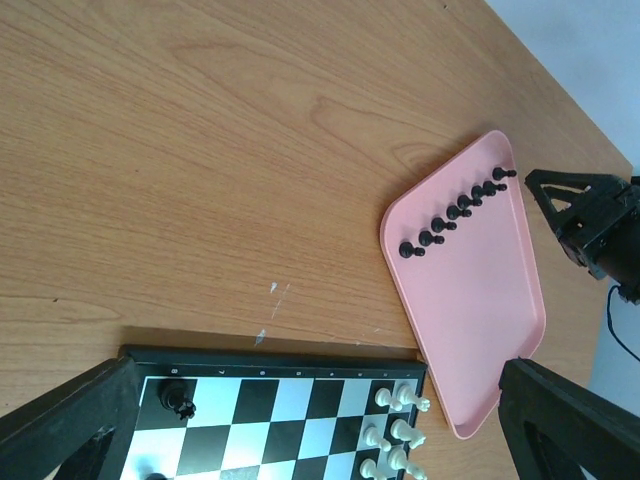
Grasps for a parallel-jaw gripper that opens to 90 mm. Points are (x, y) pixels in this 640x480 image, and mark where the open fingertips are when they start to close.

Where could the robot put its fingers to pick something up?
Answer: [[170, 366], [179, 427]]

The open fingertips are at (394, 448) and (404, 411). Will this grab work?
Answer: Yes

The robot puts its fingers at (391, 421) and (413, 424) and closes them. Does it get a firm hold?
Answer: Yes

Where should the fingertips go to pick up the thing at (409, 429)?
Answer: [[399, 412], [399, 449]]

